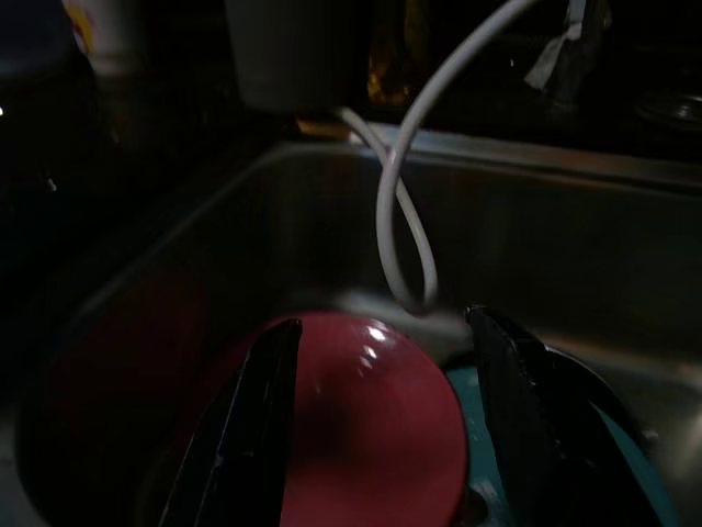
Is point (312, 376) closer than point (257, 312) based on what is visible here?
Yes

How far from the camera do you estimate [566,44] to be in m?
0.352

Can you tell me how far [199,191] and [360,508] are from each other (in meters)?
0.244

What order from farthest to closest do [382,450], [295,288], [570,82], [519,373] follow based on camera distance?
[295,288], [570,82], [382,450], [519,373]

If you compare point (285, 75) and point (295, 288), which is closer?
point (285, 75)

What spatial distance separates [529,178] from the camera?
0.377 meters

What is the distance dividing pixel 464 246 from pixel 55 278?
0.326m

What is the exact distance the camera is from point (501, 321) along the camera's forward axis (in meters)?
0.096

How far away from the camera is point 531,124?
1.267ft

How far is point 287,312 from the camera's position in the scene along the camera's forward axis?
0.465 metres

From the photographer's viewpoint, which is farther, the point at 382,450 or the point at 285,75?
the point at 285,75

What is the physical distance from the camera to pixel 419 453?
0.292m

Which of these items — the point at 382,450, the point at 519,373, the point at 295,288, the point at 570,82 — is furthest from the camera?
the point at 295,288

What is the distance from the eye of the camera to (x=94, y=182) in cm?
30.0

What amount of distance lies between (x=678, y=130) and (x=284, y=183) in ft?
1.110

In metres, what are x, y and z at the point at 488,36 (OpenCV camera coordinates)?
(0.087, -0.135, 0.277)

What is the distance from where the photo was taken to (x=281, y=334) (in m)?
0.094

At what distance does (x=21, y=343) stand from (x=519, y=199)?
36.2cm

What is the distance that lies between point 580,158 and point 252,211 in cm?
28.4

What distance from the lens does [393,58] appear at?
0.404 meters

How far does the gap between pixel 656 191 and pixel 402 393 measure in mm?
258

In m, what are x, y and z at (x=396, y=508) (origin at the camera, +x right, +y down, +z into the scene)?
(0.028, 0.153, 0.263)

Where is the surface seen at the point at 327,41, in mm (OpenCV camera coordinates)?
(-19, -179, 378)
